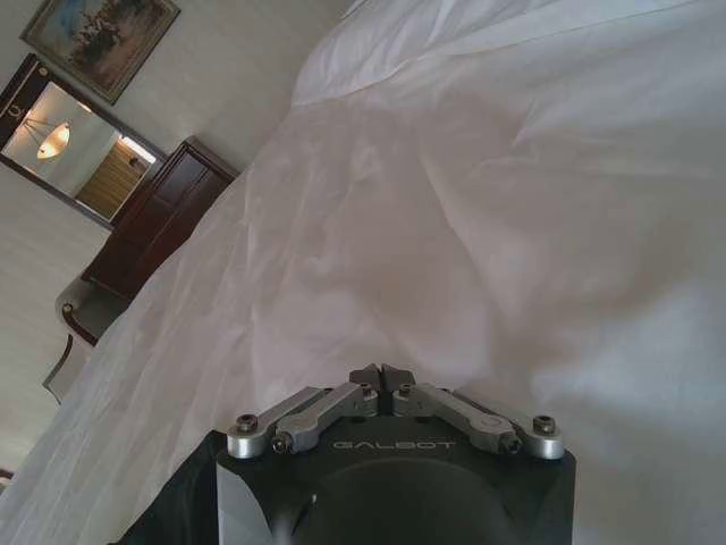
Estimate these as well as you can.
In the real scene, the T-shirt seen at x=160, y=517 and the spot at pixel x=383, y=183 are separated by 316mm, point to point.
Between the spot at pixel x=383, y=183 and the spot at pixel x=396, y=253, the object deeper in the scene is the spot at pixel x=383, y=183.
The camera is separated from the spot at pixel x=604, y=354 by 158mm.
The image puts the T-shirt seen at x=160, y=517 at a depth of 340mm.
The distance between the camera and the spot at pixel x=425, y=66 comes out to 493mm.
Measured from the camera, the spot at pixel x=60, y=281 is 3346mm away.
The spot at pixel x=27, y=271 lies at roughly 3268mm from the camera.
